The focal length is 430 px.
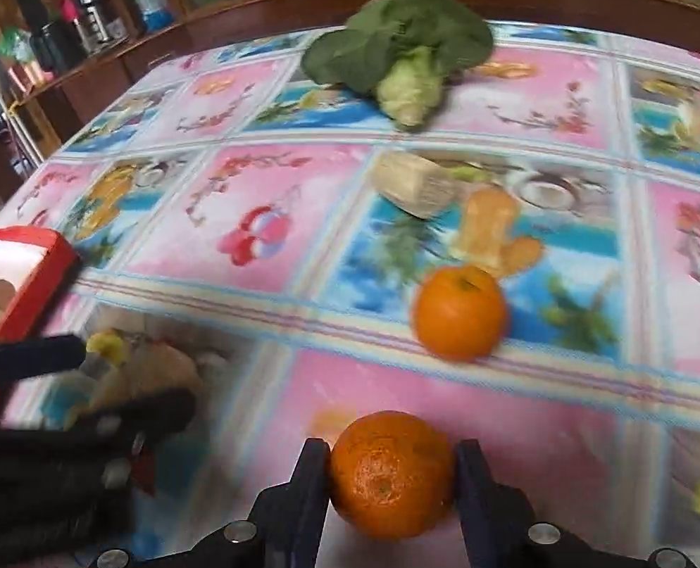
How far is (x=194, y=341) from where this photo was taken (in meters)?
0.19

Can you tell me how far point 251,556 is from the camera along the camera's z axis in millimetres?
67

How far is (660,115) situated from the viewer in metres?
0.23

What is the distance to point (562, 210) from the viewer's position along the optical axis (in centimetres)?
19.1

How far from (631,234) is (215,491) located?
211mm

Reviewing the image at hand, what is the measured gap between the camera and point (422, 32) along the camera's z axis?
0.25 m

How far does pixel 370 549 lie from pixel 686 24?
3.821 ft

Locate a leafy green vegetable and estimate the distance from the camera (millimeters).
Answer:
[401,55], 248 millimeters

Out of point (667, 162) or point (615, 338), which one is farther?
point (667, 162)

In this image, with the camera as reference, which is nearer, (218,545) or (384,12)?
(218,545)

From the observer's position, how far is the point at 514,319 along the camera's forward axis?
158mm

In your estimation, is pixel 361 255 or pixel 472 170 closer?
pixel 361 255

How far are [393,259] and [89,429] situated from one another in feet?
0.45

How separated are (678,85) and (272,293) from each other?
33.0 cm

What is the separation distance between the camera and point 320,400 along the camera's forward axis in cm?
15.3

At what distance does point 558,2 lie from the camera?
30.62 inches

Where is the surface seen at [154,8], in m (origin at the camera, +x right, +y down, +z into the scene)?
(-0.644, -0.909, 1.093)

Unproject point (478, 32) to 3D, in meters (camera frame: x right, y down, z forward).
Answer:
(0.078, -0.166, 0.238)
